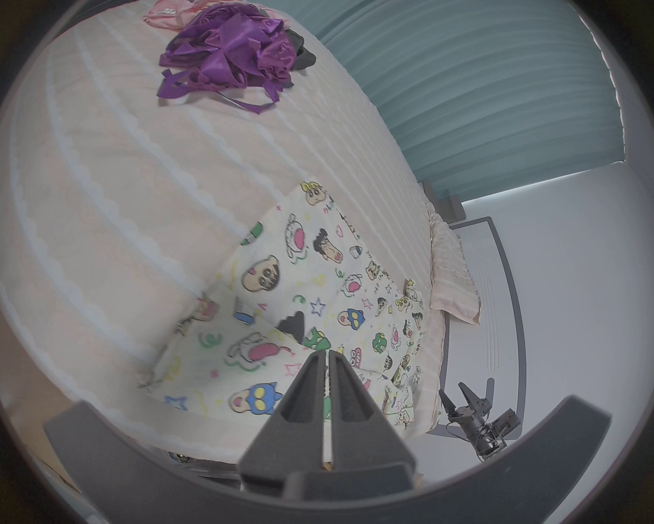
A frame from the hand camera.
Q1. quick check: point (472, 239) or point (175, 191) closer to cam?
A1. point (175, 191)

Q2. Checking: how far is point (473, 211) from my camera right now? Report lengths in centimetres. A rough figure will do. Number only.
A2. 125

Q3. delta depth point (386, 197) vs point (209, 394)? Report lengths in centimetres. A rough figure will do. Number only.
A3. 42

